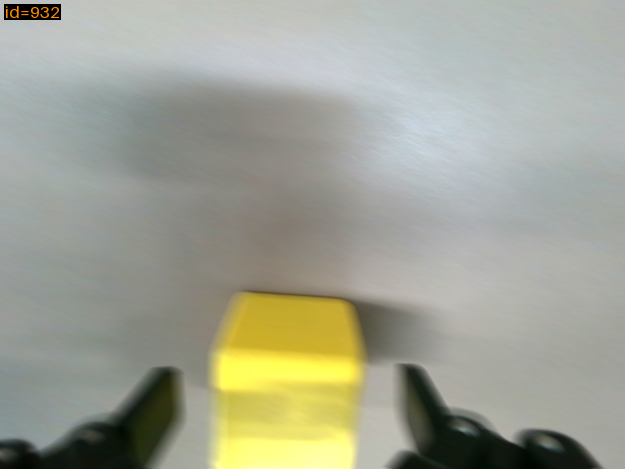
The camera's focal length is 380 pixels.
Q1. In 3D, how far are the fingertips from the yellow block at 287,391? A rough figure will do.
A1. 4 cm

